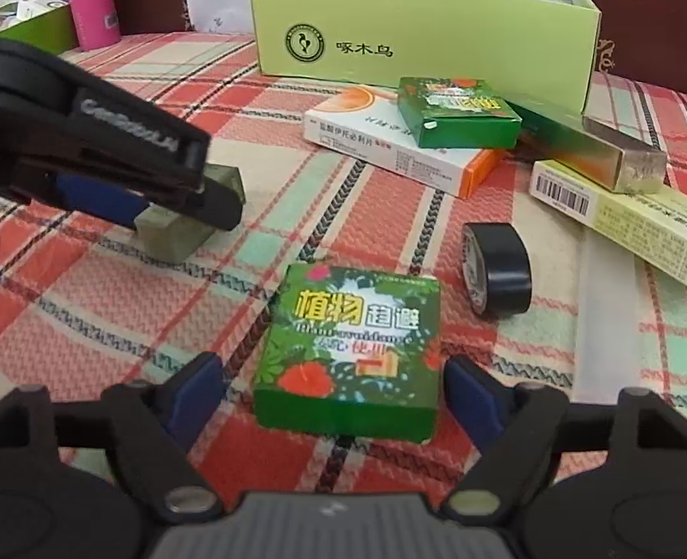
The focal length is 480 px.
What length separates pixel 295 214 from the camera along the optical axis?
0.251 meters

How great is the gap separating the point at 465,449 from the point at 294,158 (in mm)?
205

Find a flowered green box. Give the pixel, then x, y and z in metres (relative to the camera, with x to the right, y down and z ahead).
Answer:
(352, 354), at (0.003, 0.021, 0.138)

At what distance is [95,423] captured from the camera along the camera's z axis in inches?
3.14

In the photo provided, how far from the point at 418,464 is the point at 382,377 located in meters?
0.041

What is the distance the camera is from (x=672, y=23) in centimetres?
36.3

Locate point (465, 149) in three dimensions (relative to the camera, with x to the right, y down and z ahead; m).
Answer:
(0.069, -0.073, 0.262)

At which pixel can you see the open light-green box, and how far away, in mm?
[421, 29], 326 mm

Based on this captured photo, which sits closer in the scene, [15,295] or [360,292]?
[360,292]

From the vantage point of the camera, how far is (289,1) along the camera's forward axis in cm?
34.2

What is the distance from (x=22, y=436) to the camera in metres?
0.073

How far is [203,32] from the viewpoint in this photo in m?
0.564

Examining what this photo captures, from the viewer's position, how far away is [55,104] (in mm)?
102

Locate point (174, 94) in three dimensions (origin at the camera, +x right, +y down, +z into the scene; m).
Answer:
(-0.147, -0.159, 0.381)

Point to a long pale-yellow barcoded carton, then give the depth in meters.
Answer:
(649, 225), 0.189 meters

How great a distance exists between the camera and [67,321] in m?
0.196

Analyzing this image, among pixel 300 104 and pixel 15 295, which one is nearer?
pixel 15 295

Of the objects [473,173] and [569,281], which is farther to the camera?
[473,173]

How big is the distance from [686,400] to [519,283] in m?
0.091

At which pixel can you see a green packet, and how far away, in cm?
(456,113), 25.2 cm

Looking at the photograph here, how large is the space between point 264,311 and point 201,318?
0.089ft

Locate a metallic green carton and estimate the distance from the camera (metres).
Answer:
[590, 145], 0.219 metres
